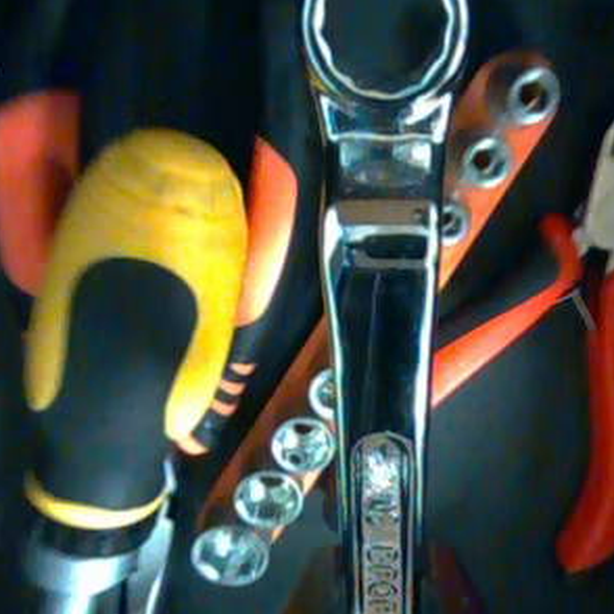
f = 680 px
From the camera's view, is it untrue that the shiny chrome wrench at (381, 117) is not to the right of the yellow-and-black plastic tool handle at (130, 331)? Answer: yes
If the photo is trimmed a little at a time from the bottom, which of the shiny chrome wrench at (381, 117) or the yellow-and-black plastic tool handle at (130, 331) gets cut off first? Answer: the yellow-and-black plastic tool handle
Suppose the image is a map with north at the bottom. Is the shiny chrome wrench at (381, 117) north of the yellow-and-black plastic tool handle at (130, 331)? Answer: no
If the yellow-and-black plastic tool handle at (130, 331) were slid sideways to the nearer side edge of the photo, which edge would it reach, left or right? Answer: left
